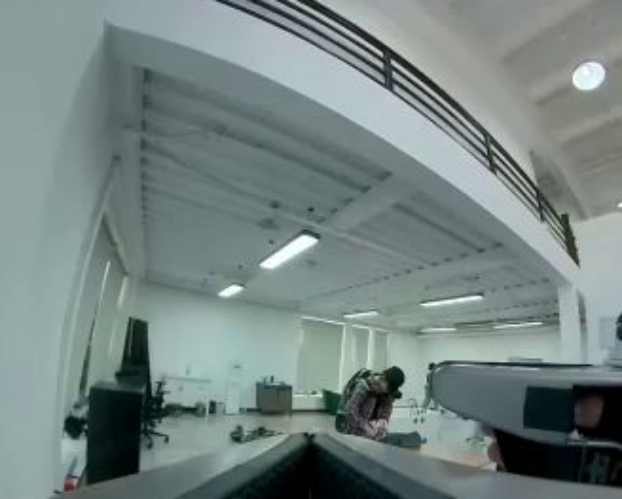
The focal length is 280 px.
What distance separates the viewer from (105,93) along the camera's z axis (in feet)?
4.13

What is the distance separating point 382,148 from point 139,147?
178.3cm

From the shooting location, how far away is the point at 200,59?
1154 mm

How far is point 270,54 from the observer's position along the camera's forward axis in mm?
1295

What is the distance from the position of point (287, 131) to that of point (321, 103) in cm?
56.5

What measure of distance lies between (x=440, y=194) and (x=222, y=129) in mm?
1570

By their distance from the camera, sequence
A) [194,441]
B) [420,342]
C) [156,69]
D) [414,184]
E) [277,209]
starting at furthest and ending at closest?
[420,342] → [194,441] → [277,209] → [414,184] → [156,69]

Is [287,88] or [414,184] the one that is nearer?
[287,88]

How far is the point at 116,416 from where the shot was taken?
1580 mm

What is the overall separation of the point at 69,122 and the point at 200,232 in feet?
8.40

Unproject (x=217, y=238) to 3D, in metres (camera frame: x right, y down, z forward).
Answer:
(-1.209, -0.166, 3.626)

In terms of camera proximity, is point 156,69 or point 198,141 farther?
point 198,141

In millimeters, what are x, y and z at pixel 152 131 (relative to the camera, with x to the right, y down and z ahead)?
(-1127, -884, 1901)

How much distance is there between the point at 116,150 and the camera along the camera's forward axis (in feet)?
5.91

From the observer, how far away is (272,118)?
5.924 ft

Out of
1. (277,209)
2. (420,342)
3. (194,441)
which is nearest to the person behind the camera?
(277,209)

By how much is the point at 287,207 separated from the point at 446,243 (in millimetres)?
1856

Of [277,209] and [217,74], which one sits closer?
[217,74]

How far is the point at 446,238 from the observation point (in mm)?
3046

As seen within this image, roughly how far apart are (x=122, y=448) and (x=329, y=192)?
8.642 feet

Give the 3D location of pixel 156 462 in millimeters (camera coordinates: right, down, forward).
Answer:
(-1802, 2378, 2469)

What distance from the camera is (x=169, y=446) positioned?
9.922ft

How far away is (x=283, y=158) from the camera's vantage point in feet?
7.05
